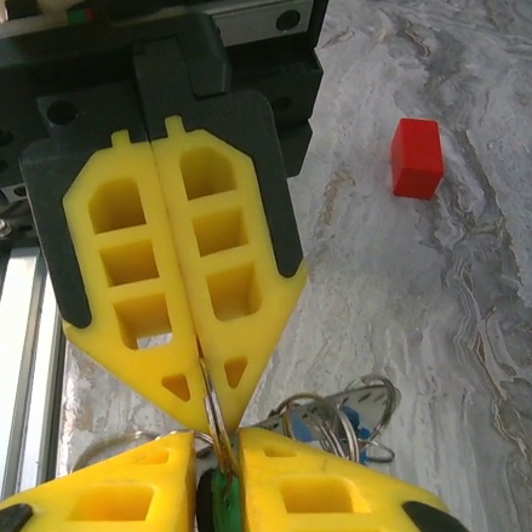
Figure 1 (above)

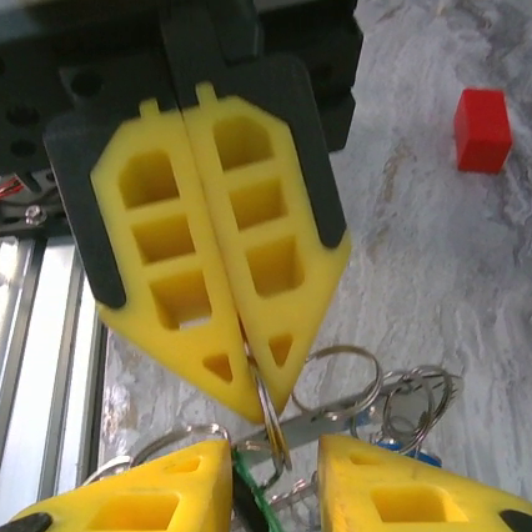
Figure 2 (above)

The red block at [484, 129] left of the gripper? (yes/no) no
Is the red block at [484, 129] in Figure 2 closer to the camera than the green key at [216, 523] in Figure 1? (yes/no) no
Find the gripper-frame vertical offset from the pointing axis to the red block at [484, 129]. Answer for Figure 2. 21 millimetres up
